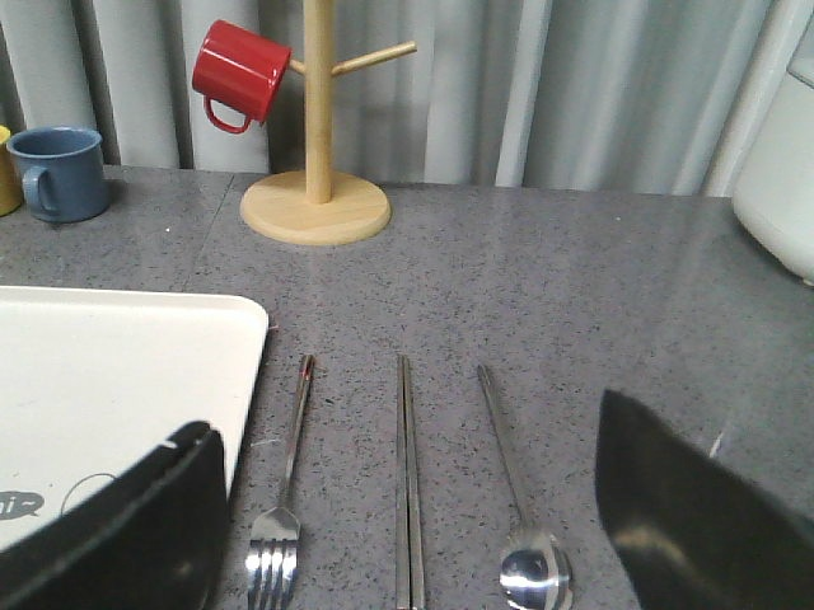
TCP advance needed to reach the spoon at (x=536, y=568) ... 15 cm
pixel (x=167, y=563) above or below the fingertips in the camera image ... below
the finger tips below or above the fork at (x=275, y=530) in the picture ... above
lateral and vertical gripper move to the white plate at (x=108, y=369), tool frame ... left 20 cm and down 13 cm
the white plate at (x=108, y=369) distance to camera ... 42 cm
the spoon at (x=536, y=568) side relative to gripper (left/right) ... right
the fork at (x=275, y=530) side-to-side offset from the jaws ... left 7 cm
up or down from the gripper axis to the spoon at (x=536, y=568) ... down
